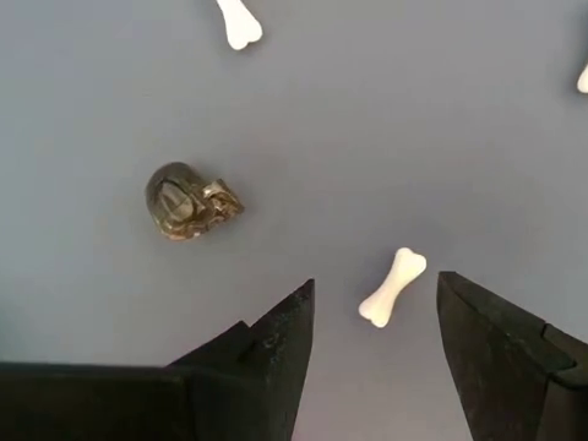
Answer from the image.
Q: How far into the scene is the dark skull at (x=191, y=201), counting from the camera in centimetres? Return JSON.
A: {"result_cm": 10.8}
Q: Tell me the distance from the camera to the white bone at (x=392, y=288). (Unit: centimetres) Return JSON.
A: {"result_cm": 11.4}
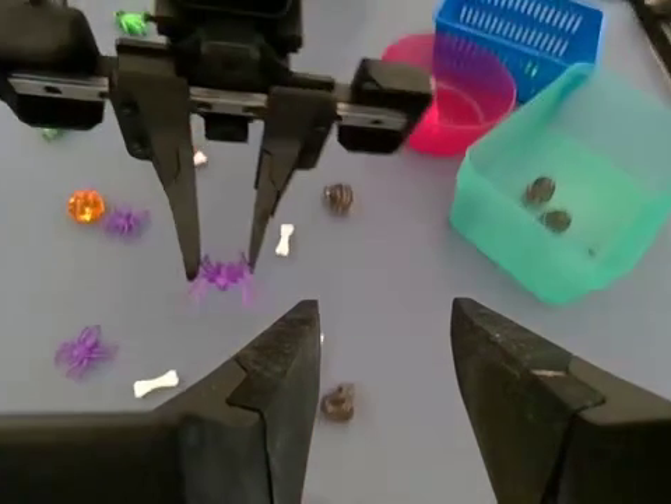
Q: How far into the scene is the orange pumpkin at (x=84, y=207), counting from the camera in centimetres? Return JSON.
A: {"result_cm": 32.2}
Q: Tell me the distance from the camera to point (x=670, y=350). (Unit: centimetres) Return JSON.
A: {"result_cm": 31.8}
